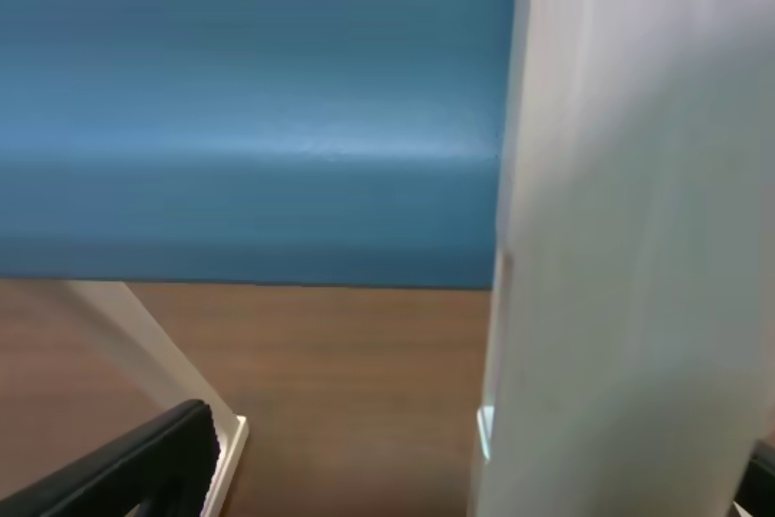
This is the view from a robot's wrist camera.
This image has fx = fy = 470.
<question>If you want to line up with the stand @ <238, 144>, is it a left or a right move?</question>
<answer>left</answer>
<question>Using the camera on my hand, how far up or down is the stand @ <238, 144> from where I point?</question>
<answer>up by 2.3 in</answer>
